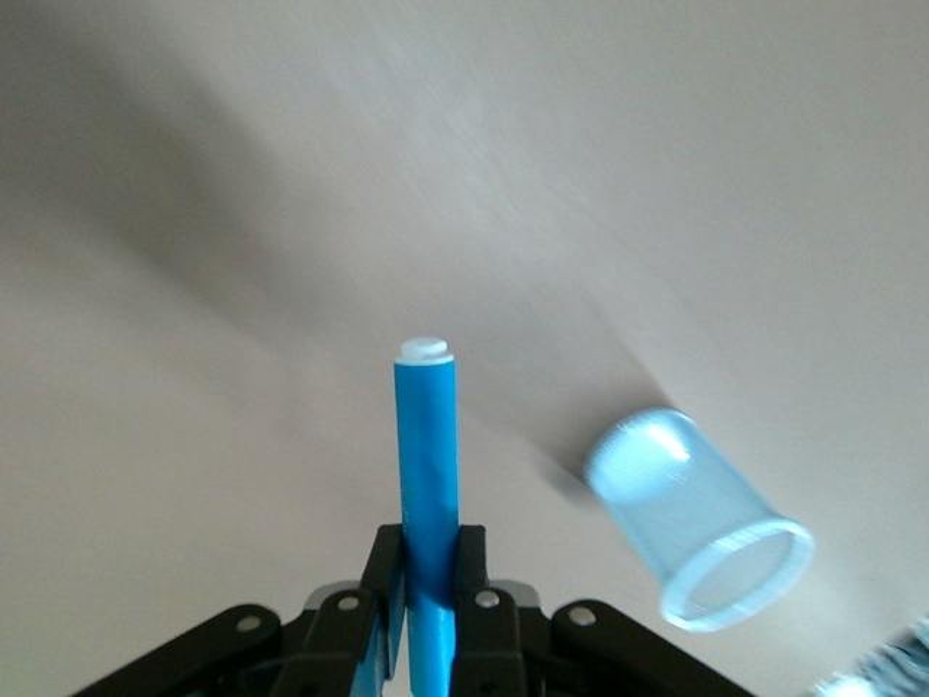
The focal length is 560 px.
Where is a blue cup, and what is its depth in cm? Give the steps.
Pixel: (697, 523)
Endpoints: (596, 443), (769, 605)
Apparent size = sqrt((769 - 596)**2 + (605 - 443)**2) = 237 px
True size ~ 13.5 cm
Distance = focal length * true size / apparent size = 560 * 13.5 / 237 = 31.9 cm
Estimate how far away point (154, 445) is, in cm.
26.2
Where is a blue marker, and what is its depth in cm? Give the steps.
Pixel: (427, 479)
Endpoints: (403, 518), (459, 516)
Apparent size = sqrt((459 - 403)**2 + (518 - 516)**2) = 56 px
True size ~ 1.4 cm
Distance = focal length * true size / apparent size = 560 * 1.4 / 56 = 14.0 cm
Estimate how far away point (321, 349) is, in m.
0.262
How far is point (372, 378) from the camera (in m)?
0.279
